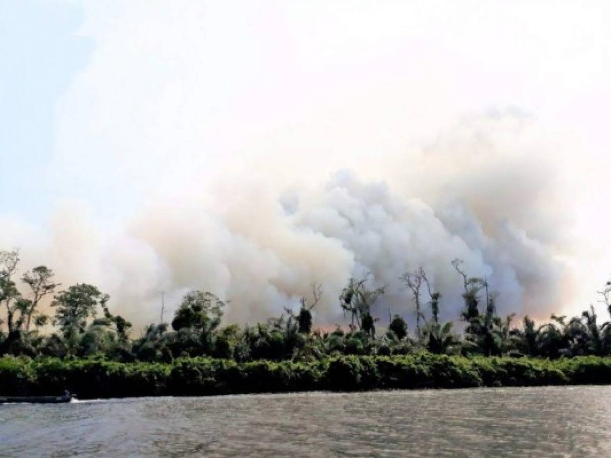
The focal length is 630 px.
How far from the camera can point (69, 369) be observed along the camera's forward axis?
7000cm

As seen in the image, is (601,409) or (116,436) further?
(601,409)

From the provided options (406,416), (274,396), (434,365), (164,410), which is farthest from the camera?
(434,365)

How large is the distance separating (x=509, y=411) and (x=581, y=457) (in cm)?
2057

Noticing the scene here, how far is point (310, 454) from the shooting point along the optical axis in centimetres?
2428

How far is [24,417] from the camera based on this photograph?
46.3m

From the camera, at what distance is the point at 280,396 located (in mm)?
65500

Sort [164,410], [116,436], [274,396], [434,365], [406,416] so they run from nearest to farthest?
[116,436] → [406,416] → [164,410] → [274,396] → [434,365]

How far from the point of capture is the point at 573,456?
22375 millimetres

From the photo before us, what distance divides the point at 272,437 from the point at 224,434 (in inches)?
125

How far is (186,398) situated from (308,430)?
37455 millimetres

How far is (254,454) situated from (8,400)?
49.8 metres

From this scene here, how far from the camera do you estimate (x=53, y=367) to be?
70188 mm

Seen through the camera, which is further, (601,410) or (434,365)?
(434,365)

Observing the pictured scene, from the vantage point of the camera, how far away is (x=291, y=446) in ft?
87.1

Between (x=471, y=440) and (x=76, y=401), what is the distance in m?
48.6

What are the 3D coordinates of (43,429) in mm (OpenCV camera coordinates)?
(-15666, 11970, 37531)

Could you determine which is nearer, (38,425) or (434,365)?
(38,425)

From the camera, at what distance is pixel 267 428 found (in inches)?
1331

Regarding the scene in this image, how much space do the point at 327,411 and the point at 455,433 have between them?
16346mm

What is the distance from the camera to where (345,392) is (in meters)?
70.8

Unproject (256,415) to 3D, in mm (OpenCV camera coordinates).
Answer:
(-3317, 12532, 42188)

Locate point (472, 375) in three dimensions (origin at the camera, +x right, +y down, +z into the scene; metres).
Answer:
(21.14, 18.65, 79.75)
